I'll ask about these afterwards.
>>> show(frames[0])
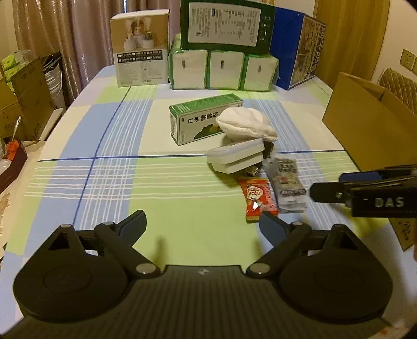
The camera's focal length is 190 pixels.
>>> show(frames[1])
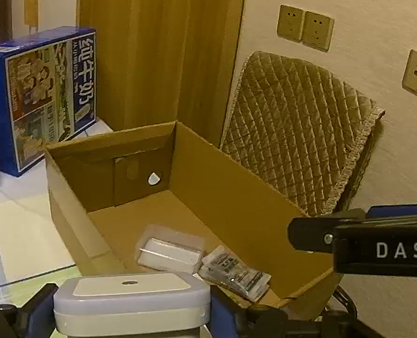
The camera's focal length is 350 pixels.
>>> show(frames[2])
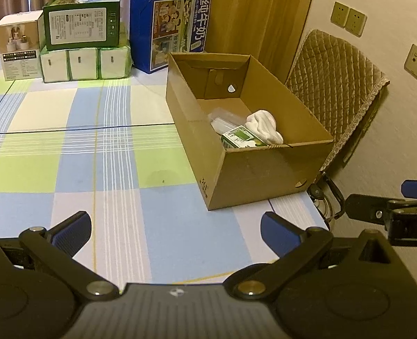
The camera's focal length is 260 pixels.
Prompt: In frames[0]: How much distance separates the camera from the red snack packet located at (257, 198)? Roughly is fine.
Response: 9 inches.

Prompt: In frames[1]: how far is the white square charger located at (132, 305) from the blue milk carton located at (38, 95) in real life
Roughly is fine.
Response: 22 inches.

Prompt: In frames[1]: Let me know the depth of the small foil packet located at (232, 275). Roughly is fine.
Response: 17 inches.

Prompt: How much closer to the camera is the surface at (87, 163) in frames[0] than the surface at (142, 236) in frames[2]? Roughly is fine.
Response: 4 inches.

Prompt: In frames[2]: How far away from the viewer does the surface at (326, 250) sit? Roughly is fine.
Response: 3 inches.

